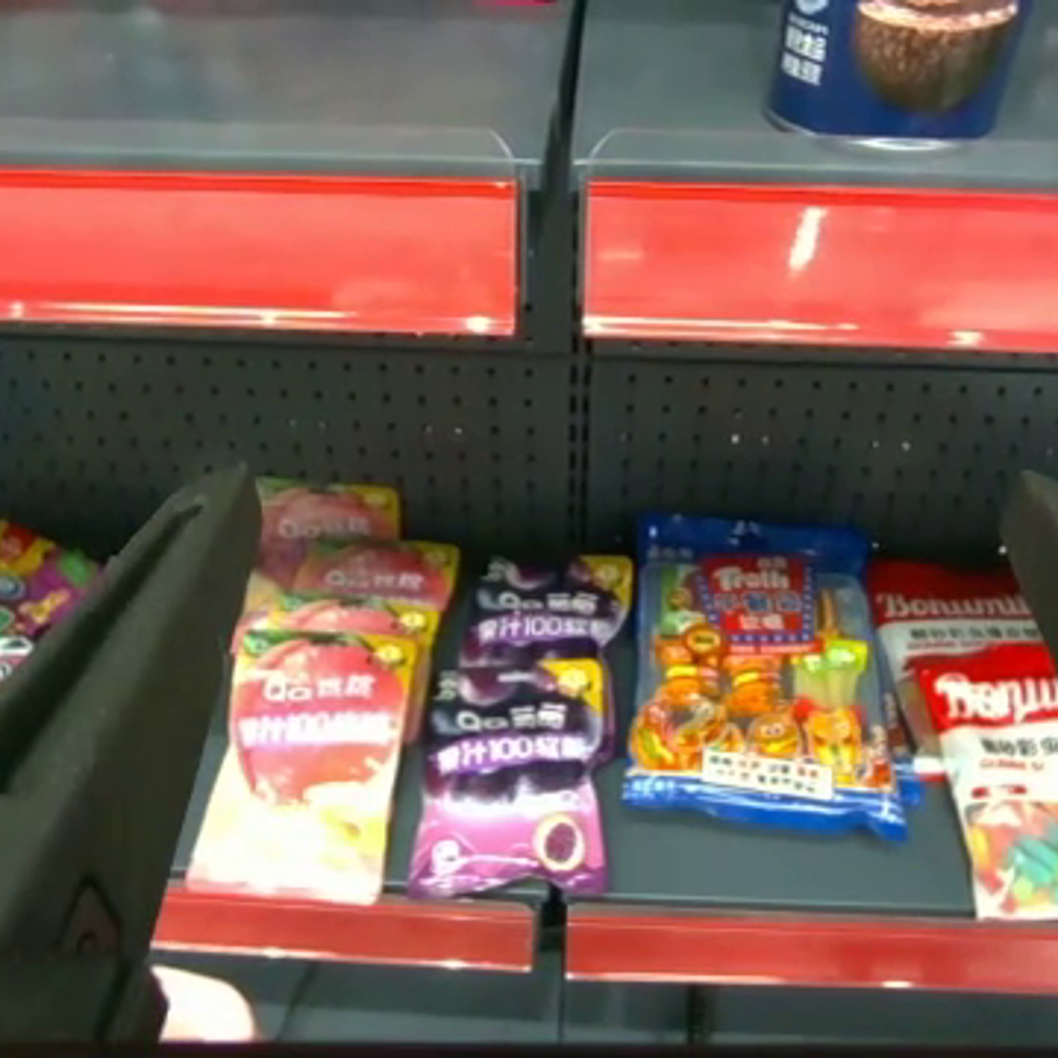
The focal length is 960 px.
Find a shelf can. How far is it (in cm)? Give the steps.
Position in the image: (891, 72)
Edge pixels: (774, 70), (1009, 70)
Span in pixels = 1009 − 774 = 235 px
Physical span ≈ 6.1 cm
Depth = focal length × physical span / span in pixels = 960 × 6.1 / 235 = 24.9 cm
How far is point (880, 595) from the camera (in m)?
0.672
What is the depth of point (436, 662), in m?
0.648
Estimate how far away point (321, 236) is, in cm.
25.5
